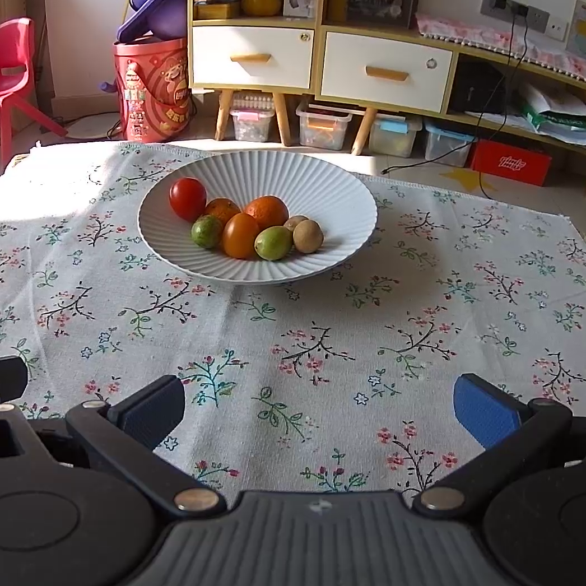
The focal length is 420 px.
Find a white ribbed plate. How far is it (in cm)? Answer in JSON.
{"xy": [317, 189], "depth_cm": 40.6}
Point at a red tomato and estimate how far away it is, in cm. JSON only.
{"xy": [186, 194], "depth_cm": 34.4}
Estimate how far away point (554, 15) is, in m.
1.06
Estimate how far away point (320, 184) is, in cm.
40.8
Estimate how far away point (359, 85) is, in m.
1.10
